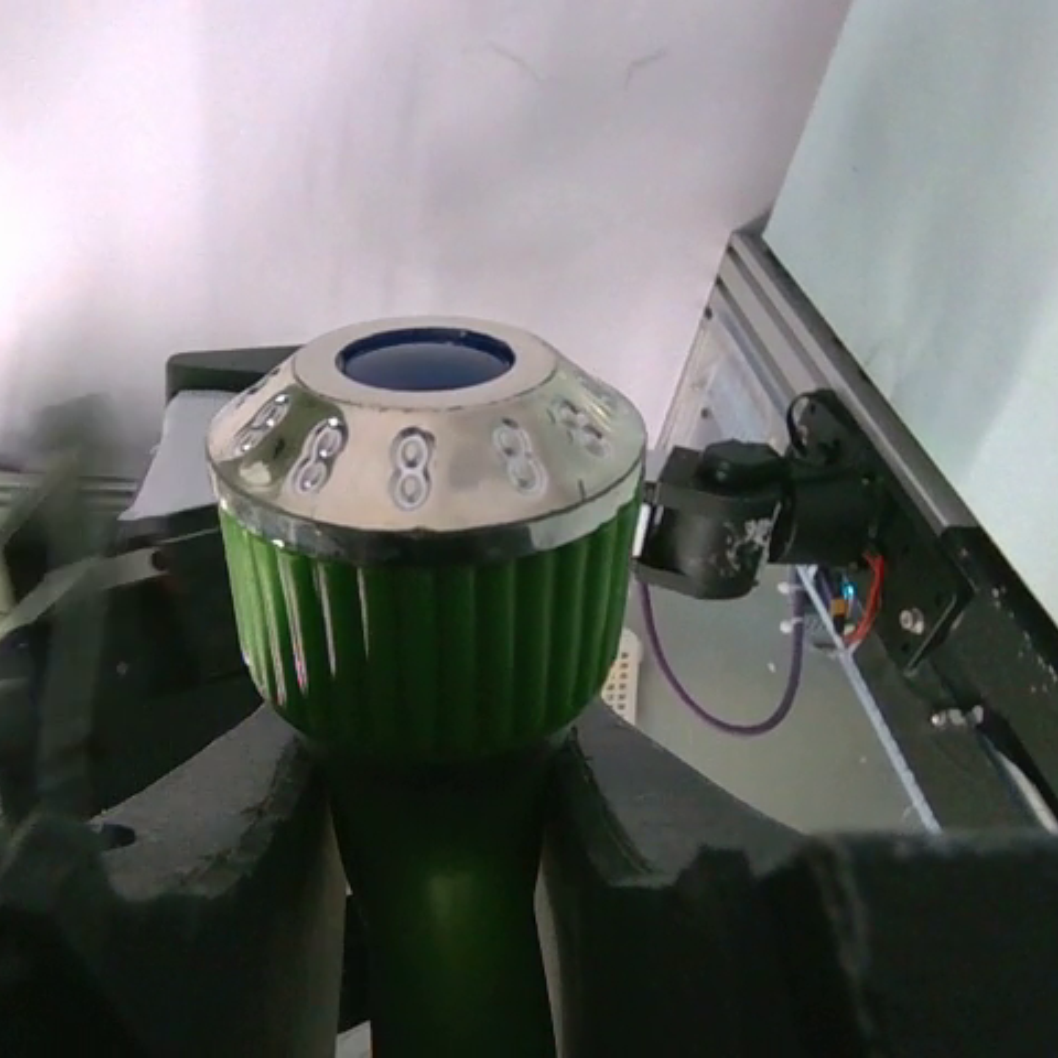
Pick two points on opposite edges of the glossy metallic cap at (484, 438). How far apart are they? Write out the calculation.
Actual size ≈ 3.5 cm
Endpoints: (208, 444), (644, 436)
Apparent size = √((644 − 208)² + (444 − 436)²) = 436 px
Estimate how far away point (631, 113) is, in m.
0.721
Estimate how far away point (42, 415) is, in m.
0.854
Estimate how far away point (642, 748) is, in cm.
9.3
